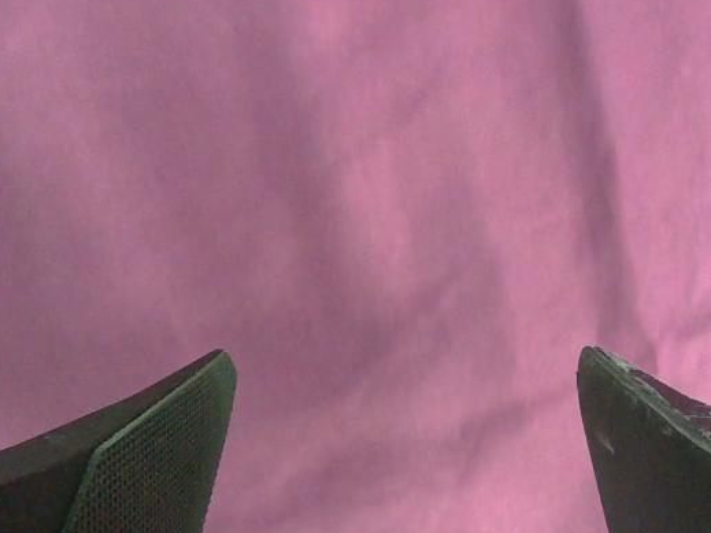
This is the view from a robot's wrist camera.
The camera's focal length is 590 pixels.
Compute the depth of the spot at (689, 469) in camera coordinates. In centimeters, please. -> About 8.6 cm.
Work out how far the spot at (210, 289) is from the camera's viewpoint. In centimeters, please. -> About 19.0 cm.
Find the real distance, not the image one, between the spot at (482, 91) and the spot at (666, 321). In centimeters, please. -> About 10.2 cm.
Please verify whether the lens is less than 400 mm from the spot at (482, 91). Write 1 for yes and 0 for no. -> 1
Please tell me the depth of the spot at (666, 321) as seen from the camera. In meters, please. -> About 0.200 m.
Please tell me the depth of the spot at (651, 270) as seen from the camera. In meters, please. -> About 0.198 m.
